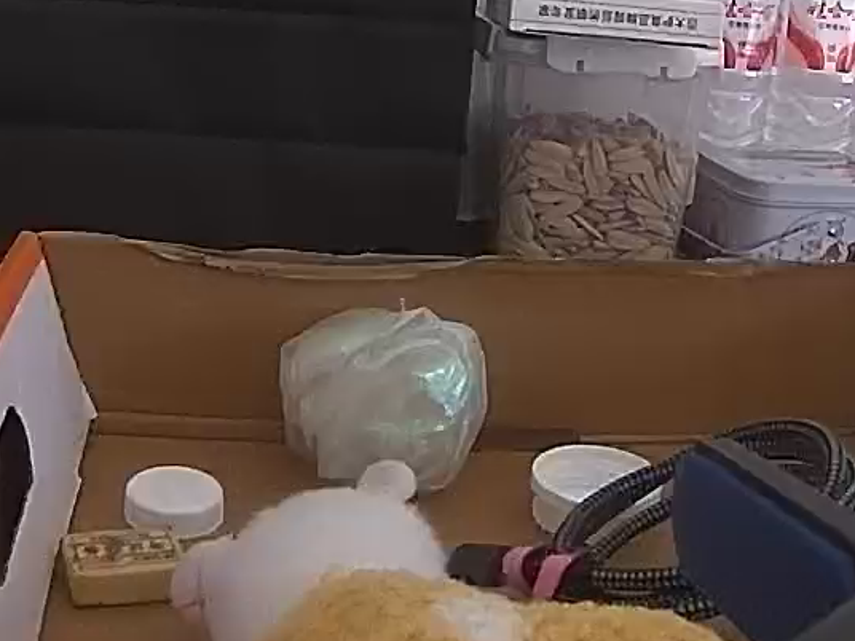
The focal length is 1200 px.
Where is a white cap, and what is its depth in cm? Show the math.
Location: (165, 499)
Opposite edges: (125, 502), (224, 502)
Size in pixels = 224 - 125 = 99 px
Real size: about 2.9 cm
Distance = focal length * real size / size in pixels = 1200 * 2.9 / 99 = 35.2 cm
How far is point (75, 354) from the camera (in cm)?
39.7
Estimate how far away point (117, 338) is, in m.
0.396
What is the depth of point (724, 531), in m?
0.119
